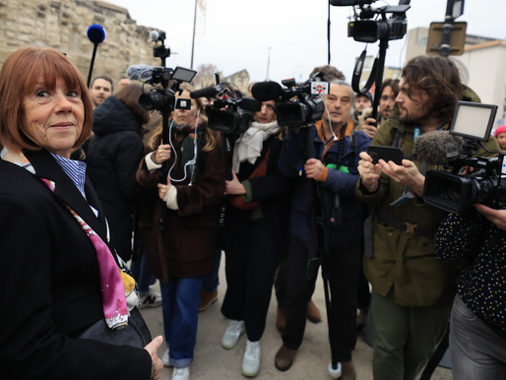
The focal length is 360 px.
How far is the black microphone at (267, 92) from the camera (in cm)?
245.1
